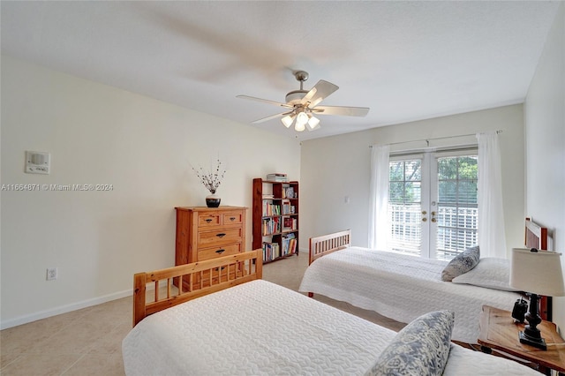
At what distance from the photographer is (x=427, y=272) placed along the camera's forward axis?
235 centimetres

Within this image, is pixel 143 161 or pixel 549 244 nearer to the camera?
pixel 549 244

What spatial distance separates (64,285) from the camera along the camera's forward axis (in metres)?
2.43

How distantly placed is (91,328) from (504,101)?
5.08 m

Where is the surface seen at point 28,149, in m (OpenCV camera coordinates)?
(-2.40, -0.36, 2.25)

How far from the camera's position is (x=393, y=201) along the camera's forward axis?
396 cm

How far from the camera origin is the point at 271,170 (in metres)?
4.62

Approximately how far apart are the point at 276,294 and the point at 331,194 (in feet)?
10.5

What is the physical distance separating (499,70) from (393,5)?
4.98 ft

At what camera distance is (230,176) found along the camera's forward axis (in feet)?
13.0

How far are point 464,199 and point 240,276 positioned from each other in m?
3.20

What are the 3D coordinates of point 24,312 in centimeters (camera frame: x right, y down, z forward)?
(-240, 115, 222)

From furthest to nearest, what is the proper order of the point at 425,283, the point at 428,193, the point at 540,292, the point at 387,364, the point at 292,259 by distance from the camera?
the point at 292,259 > the point at 428,193 > the point at 425,283 > the point at 540,292 > the point at 387,364

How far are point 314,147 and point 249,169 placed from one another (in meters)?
1.57

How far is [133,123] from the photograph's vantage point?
9.55ft

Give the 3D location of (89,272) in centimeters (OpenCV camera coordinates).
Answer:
(-209, 91, 258)

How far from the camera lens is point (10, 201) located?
217cm

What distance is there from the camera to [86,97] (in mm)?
2562

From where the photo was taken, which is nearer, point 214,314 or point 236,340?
point 236,340

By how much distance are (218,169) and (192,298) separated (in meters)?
2.32

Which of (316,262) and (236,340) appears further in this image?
(316,262)

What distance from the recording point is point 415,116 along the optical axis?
357cm

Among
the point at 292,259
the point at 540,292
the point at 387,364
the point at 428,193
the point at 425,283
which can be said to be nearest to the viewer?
the point at 387,364
